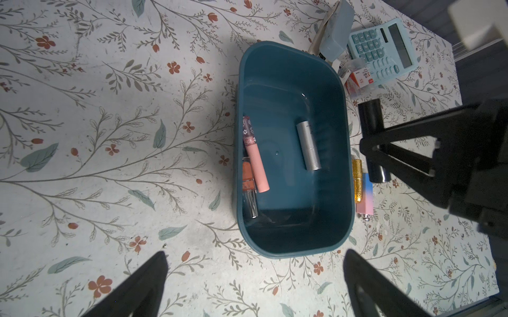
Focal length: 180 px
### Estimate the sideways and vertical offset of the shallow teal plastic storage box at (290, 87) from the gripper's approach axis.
The gripper should go 2.4 in right and 2.1 in up.

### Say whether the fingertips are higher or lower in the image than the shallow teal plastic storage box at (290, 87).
In the image, the fingertips appear lower than the shallow teal plastic storage box at (290, 87).

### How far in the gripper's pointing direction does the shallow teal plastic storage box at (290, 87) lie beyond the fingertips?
10.1 in or so.

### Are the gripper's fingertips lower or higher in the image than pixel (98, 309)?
The gripper's fingertips are higher in the image.

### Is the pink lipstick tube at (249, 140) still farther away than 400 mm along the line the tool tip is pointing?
No.

